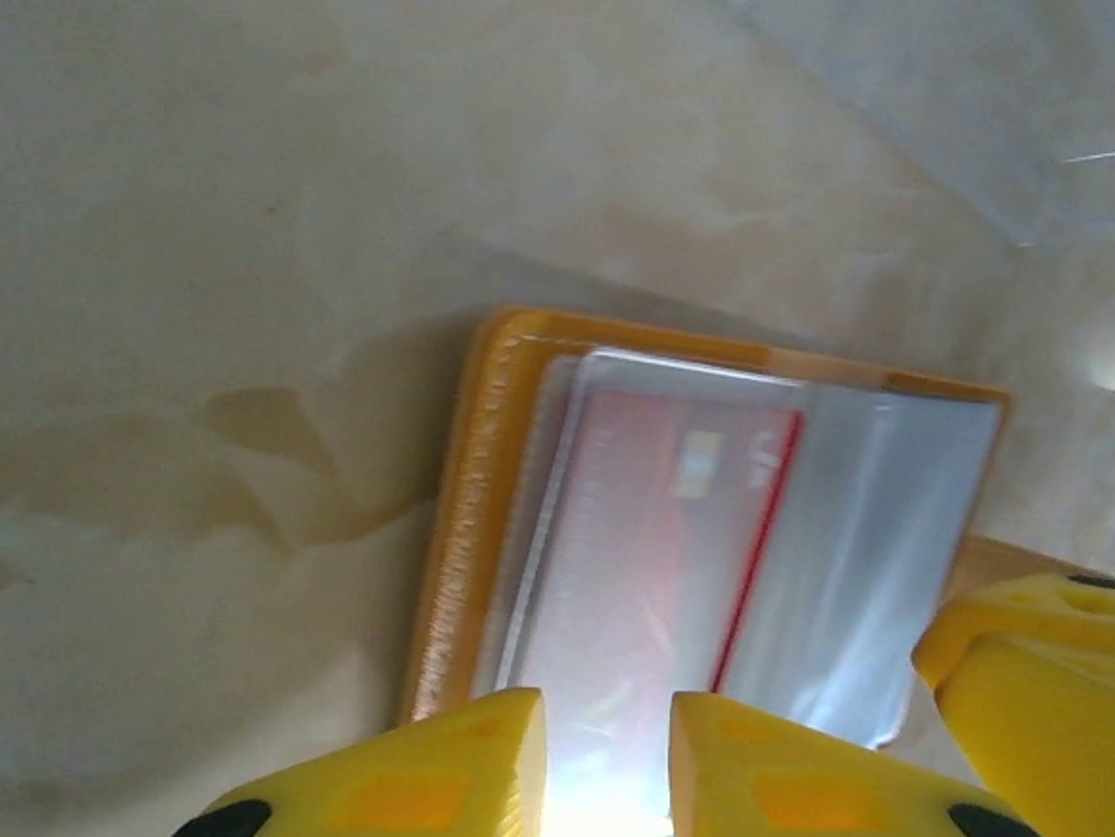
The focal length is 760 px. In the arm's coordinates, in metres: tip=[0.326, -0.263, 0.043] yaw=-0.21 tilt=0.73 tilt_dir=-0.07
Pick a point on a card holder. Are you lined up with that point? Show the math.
Card holder: at (459, 561)
Going straight down, the gripper lands at: (525, 665)
Error right in the picture ≈ -0.008 m
Error up in the picture ≈ 0.018 m
Picture right, in the arm's axes = (cos(yaw), sin(yaw)) = (cos(-0.21), sin(-0.21)) = (0.978, -0.208)
Picture up, in the arm's axes = (-sin(yaw), cos(yaw)) = (0.208, 0.978)
Move = error right × picture right + error up × picture up = -0.008 × (0.978, -0.208) + 0.018 × (0.208, 0.978) = (-0.004, 0.019) m
Target = tip + move = (0.326, -0.263) + (-0.004, 0.019) = (0.322, -0.244) m
Distance to move = √((-0.004)² + 0.019²) = 0.019 m
Lined up (within 0.02 m)? 0.019 < 0.02, so yes
